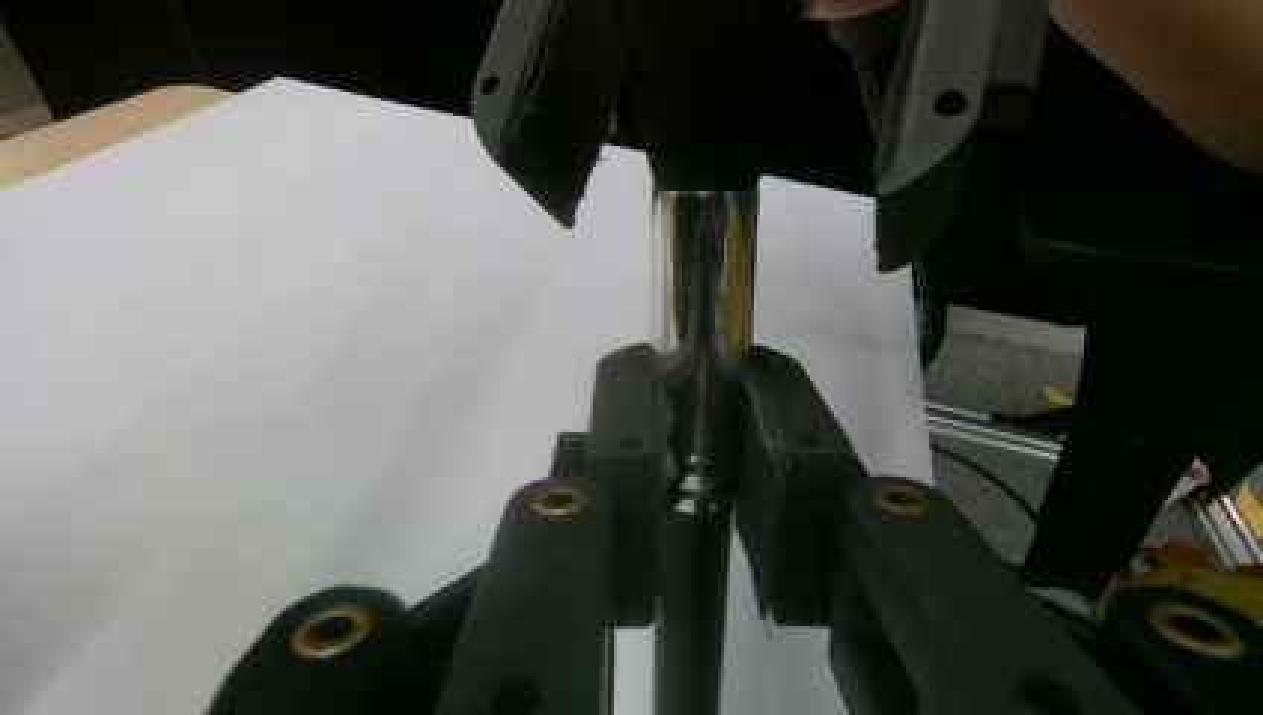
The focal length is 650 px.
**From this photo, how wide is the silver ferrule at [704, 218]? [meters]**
0.012 m.

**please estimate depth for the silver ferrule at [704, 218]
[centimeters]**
8.1 cm.

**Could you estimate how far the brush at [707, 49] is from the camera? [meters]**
0.072 m.

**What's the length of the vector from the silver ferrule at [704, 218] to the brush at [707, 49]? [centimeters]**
1.9 cm.

